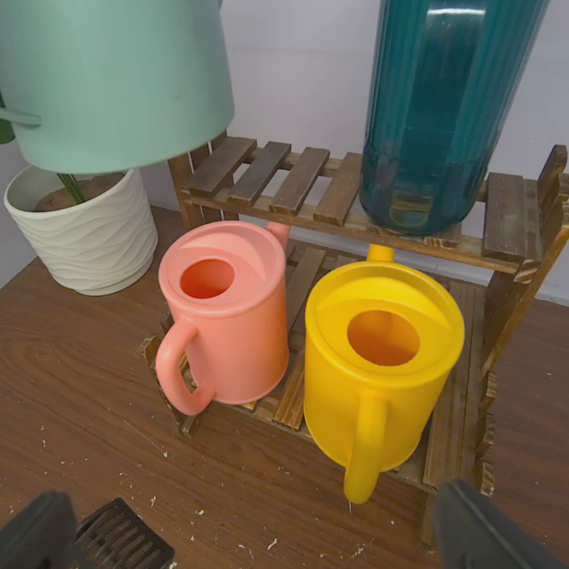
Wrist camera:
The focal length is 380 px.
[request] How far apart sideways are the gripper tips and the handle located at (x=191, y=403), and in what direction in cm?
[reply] Left 4.1 cm
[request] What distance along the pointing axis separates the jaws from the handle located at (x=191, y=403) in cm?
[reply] 16.6 cm
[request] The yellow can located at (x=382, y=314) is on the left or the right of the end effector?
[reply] Right
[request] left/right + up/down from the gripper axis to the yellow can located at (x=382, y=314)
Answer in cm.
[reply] Right 8.6 cm and down 2.9 cm
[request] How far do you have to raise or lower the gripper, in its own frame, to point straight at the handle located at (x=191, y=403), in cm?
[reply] Down 11.8 cm
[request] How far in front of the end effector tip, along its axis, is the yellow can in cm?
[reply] 14.4 cm
